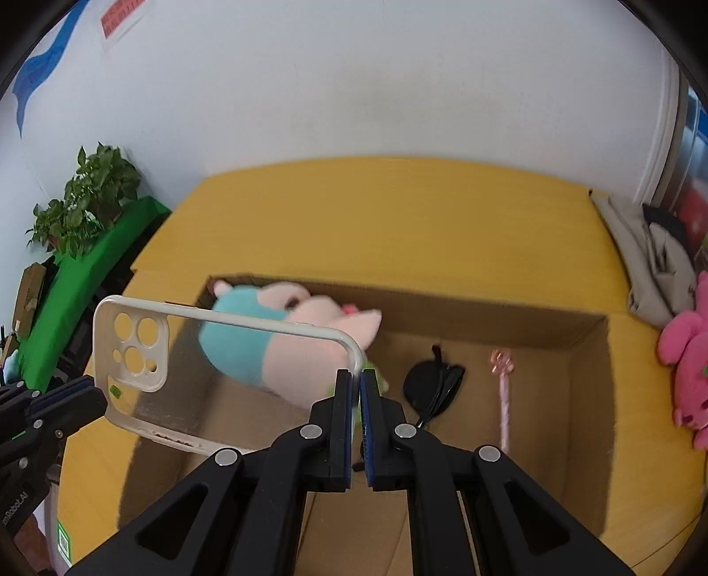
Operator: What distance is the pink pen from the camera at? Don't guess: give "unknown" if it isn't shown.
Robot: 237 millimetres
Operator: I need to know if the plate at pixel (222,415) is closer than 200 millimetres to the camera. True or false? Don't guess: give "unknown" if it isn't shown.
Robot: unknown
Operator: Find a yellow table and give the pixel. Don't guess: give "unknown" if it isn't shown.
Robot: (376,221)
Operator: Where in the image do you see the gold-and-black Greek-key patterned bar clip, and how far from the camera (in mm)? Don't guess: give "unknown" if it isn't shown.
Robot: unknown
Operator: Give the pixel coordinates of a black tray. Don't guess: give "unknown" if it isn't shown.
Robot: unknown
